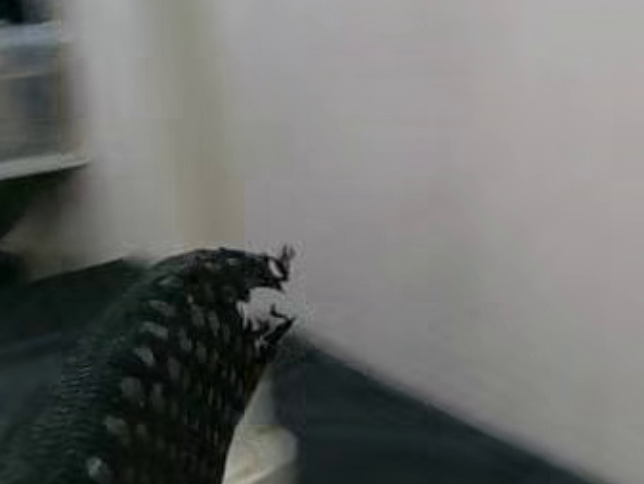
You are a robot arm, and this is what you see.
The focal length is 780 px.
Going straight from the surface at <136, 454> to the surface at <54, 88> covers 903 millimetres.
Looking through the camera, the surface at <56, 10> is about 851 millimetres away.
The camera sees the surface at <69, 205> at a depth of 943 millimetres.
From the viewpoint of this photo, the surface at <54, 88> is 908 millimetres away.
The surface at <98, 111> is at a depth of 835 millimetres.
Seen from the camera, the surface at <136, 454> lies at a depth of 69 millimetres.
Comparing how far the surface at <62, 238> and the surface at <136, 408> are from the camera, the nearer is the surface at <136, 408>.
